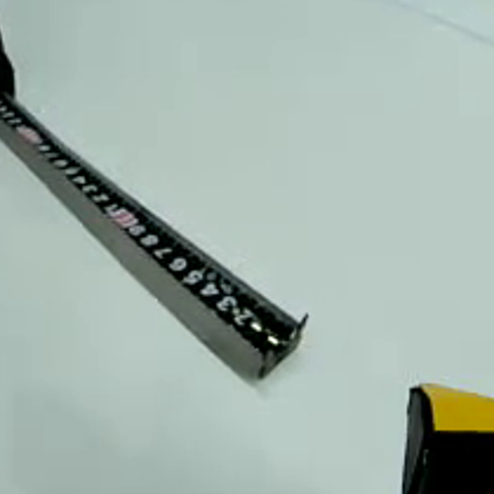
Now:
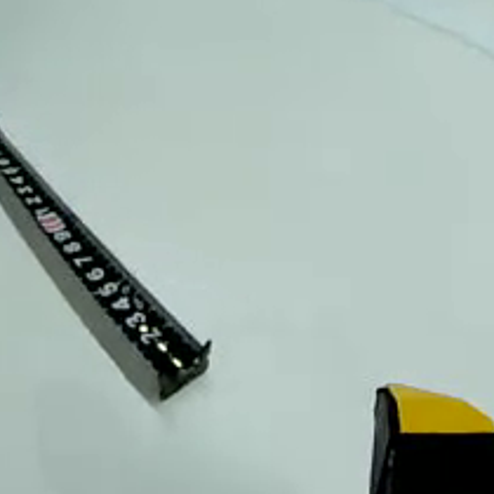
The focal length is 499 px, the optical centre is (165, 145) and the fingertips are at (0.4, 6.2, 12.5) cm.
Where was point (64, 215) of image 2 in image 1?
[135, 210]
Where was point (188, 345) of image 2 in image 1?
[281, 322]
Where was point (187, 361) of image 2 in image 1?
[282, 337]
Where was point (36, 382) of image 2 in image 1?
[91, 374]
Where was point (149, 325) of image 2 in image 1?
[240, 307]
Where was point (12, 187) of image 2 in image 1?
[76, 186]
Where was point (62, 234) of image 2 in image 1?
[136, 228]
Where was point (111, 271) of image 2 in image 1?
[194, 260]
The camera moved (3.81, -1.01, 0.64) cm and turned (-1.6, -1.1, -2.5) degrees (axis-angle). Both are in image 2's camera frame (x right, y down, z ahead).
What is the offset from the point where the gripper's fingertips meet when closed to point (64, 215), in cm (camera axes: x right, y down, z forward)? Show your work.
Match in image 1: (135, 210)
Lens distortion: small
Corrected for the turn = (135, 210) rotated by (1.6, 1.1, 2.5) degrees = (142, 195)
Shift in x = 142 - 64 = 78 px
Pixels from centre = 142 - 165 = -23 px
Depth = (focal length * move right - pixels from centre * move ahead) / shift = (499 * 3.81 - (-23) * 0.64) / 78 = (1901.19 - (-14.72)) / 78 = 1915.91 / 78 = 24.6 cm
Right of the camera = (x - centre x) * depth / focal length = (64 - 165) * 24.6 / 499 = -5.0 cm
Down from the camera = (y - centre y) * depth / focal length = (215 - 145) * 24.6 / 499 = 3.5 cm
Offset = (right, down, depth) - fingertips = (-5.0, 3.5, 24.6) - (0.4, 6.2, 12.5) = (-5.4, -2.7, 12.1) cm
Between the fingers? no
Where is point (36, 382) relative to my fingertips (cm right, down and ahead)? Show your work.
Match in image 1: (91, 374)
Lens distortion: too large to triangulate
Estimated depth ≈ 18.2 cm
Right of the camera ≈ -5.2 cm
Down from the camera ≈ 9.6 cm
Offset = (right, down, depth) - fingertips = (-5.2, 9.6, 18.2) - (0.4, 6.2, 12.5) = (-5.6, 3.4, 5.7) cm
Between the fingers? no
